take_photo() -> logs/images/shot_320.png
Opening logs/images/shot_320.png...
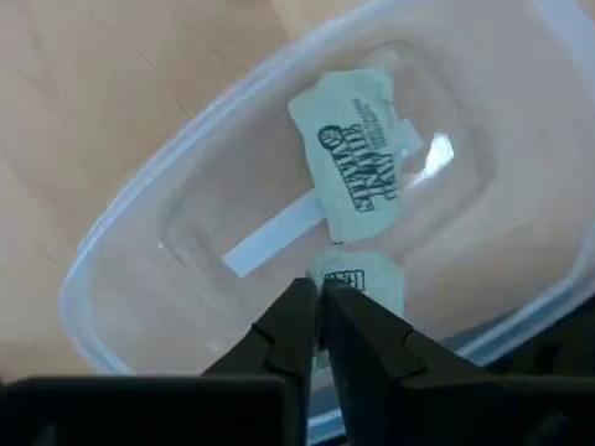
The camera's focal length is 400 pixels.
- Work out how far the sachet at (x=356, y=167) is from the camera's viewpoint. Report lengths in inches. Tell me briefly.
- Roughly 5.0 inches from the viewpoint.
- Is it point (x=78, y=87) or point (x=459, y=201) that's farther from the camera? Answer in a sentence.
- It's point (x=459, y=201).
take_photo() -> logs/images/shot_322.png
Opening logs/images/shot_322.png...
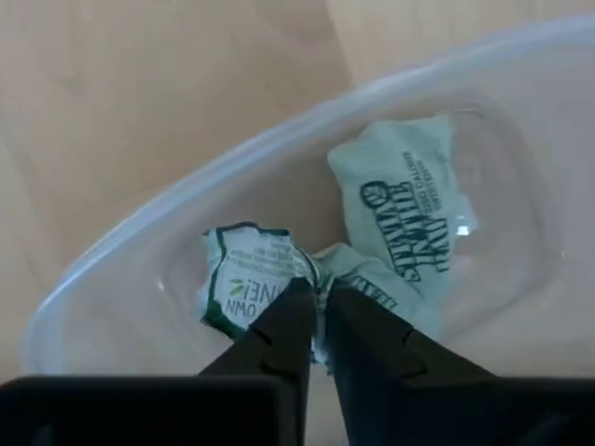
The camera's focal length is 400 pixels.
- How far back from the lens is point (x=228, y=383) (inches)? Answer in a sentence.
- It's about 1.4 inches away.
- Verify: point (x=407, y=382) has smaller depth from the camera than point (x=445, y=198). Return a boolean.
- true
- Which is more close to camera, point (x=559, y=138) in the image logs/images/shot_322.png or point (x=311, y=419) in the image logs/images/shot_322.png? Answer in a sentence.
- Point (x=559, y=138) in the image logs/images/shot_322.png is in front.
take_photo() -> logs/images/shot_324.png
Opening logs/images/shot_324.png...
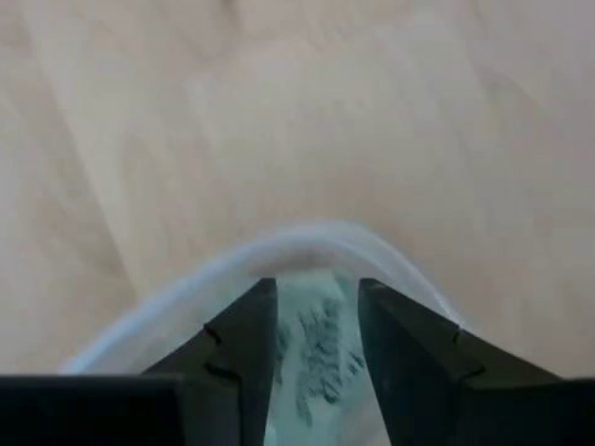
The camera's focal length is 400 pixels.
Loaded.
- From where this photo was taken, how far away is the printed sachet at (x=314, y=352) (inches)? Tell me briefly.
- Roughly 5.4 inches from the viewpoint.
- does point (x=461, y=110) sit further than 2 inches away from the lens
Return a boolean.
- true
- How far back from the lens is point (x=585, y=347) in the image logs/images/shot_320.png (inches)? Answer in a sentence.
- It's 6.4 inches away.
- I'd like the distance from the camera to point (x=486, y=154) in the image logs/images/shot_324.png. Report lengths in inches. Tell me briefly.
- 5.4 inches or so.
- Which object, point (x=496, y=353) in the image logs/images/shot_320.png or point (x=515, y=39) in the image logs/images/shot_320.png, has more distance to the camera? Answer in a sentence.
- Point (x=496, y=353) in the image logs/images/shot_320.png is farther.
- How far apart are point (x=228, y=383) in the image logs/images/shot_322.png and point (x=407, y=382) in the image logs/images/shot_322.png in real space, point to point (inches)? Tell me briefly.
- Best guess: 1.3 inches.
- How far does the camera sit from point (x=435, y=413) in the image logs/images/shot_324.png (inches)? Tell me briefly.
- About 2.6 inches.
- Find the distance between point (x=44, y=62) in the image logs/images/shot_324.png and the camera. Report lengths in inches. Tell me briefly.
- Around 5.6 inches.
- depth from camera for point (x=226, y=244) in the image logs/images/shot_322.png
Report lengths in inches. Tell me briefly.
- Approximately 4.2 inches.
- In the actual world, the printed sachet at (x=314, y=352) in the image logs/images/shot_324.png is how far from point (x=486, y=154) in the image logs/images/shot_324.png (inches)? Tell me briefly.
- Around 3.5 inches.
